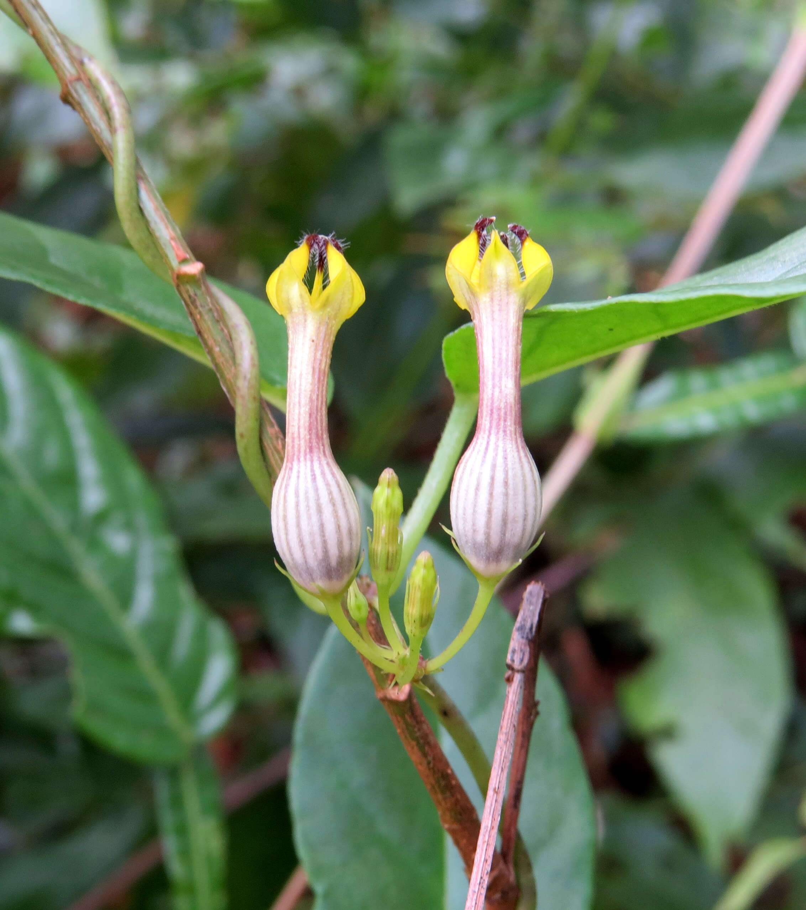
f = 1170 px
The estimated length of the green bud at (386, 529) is 10 millimeters.
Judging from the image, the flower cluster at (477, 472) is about 38 millimeters long.
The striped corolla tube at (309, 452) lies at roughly 99 millimeters from the camera.
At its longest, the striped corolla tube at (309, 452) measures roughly 31 millimeters.
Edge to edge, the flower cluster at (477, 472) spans 21 millimeters.
